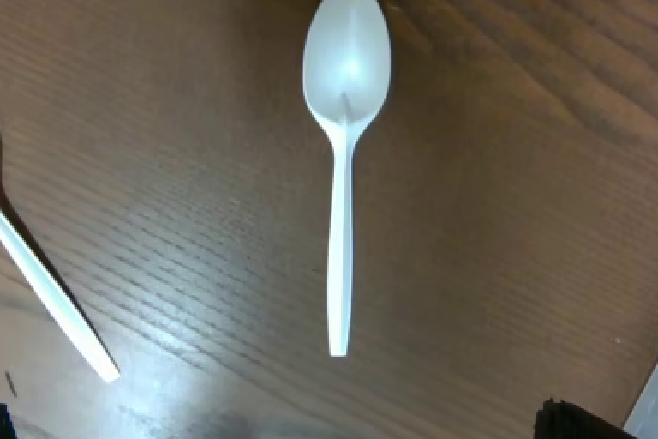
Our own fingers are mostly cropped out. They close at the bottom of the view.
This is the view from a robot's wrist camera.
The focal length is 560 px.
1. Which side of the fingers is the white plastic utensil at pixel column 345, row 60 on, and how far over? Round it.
Estimate: 3 centimeters to the right.
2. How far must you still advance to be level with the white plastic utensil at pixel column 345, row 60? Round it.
17 centimeters or so.
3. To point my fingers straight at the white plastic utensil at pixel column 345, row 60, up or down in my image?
It has to go up to point at the white plastic utensil at pixel column 345, row 60.
